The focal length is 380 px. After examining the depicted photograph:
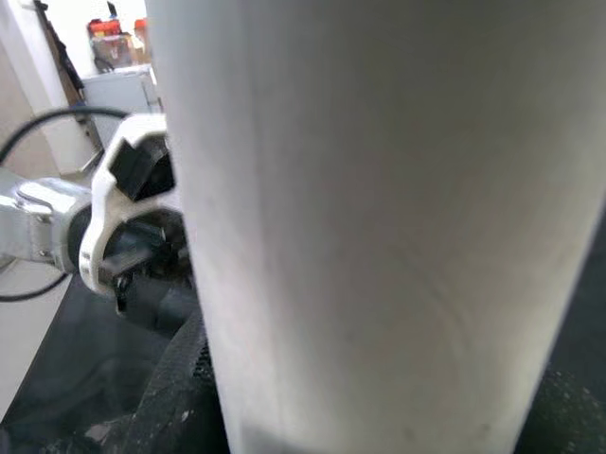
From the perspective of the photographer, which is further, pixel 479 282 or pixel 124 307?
pixel 124 307

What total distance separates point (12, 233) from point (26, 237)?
0.012m

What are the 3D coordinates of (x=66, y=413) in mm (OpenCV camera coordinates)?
(-135, 109, 218)

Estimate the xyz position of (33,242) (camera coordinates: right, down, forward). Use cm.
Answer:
(-19.3, 1.4, 27.4)

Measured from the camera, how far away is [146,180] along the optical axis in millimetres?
217

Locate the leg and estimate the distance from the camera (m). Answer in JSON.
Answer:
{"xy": [379, 217], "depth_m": 0.047}

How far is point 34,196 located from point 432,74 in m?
0.309

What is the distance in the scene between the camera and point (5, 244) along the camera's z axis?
0.284 meters

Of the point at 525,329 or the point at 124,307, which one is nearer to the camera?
the point at 525,329

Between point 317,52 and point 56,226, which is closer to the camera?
point 317,52

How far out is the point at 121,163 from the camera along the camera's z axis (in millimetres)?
212

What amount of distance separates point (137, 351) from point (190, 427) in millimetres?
206

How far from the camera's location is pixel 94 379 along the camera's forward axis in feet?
0.761

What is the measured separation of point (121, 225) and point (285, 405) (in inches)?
7.43

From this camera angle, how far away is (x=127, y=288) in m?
0.217

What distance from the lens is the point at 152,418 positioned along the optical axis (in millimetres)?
62

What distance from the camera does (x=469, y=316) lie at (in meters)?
0.051

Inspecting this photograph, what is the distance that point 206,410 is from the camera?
0.211 ft
